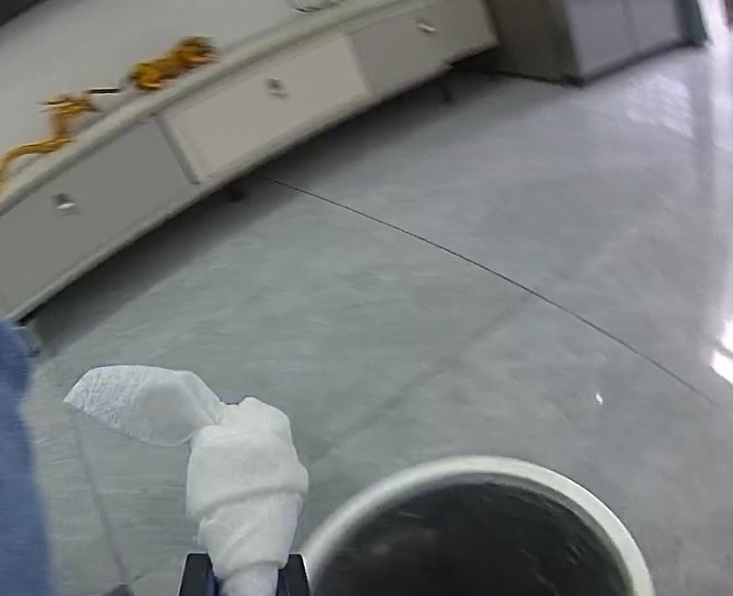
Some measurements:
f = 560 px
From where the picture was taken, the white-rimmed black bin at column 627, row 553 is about 0.30 m away.
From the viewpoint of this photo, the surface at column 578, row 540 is 0.35 m away.
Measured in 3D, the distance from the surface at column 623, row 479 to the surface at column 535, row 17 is 1.57 m.
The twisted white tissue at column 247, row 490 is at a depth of 0.11 m.
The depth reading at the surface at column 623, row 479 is 0.63 m.
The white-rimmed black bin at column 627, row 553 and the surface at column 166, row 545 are 0.64 m apart.
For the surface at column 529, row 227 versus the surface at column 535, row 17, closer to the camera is the surface at column 529, row 227.
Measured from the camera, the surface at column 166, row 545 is 0.70 m away.
